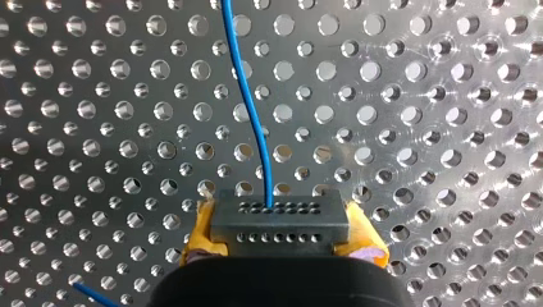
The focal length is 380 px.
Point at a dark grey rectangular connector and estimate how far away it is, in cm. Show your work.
Pixel: (299, 228)
Edge pixels: (211, 223), (347, 223)
Span in the image = 347 − 211 = 136 px
Physical span ≈ 4.4 cm
Depth = focal length × physical span ÷ span in the image = 380 × 4.4 ÷ 136 = 12.3 cm
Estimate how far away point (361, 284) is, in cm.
8.4
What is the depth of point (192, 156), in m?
0.198
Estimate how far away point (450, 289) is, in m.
0.205
